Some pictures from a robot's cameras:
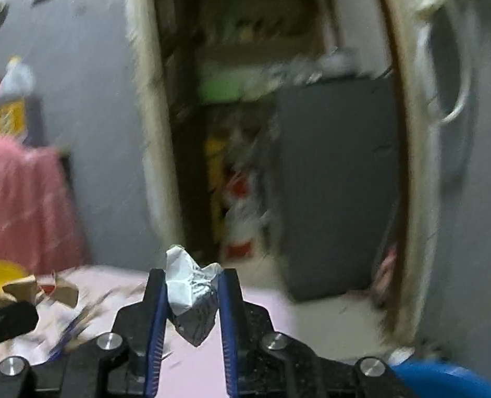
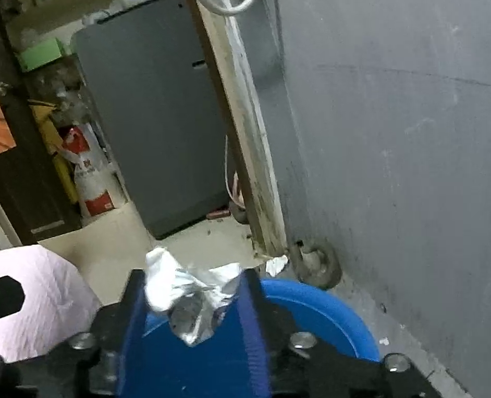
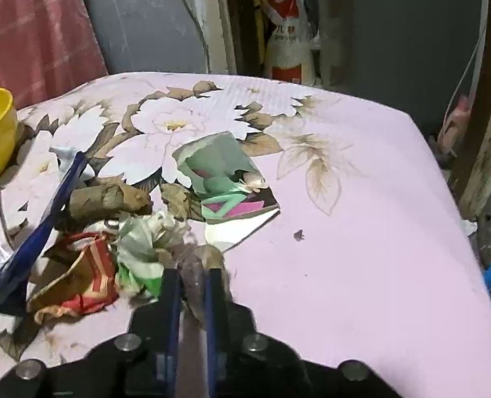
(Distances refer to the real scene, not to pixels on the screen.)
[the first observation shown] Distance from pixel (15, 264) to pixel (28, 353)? 26.4 centimetres
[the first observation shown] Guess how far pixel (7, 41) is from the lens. 66.0 centimetres
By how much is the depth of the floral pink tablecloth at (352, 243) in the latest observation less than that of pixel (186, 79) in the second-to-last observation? 91.1 centimetres
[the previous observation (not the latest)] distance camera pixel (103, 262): 120.7 centimetres
